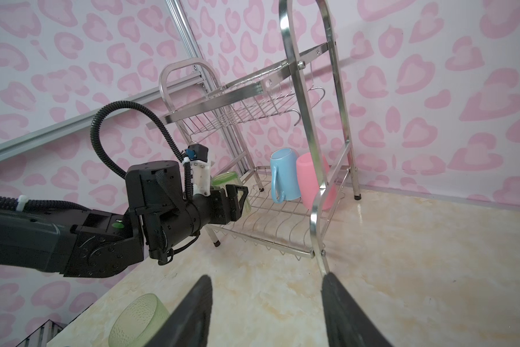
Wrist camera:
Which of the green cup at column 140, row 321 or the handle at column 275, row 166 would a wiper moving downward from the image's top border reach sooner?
The handle
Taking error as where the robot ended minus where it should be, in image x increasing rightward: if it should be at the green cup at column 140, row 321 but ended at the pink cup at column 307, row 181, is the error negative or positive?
Positive
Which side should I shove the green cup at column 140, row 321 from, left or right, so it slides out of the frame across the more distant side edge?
Left
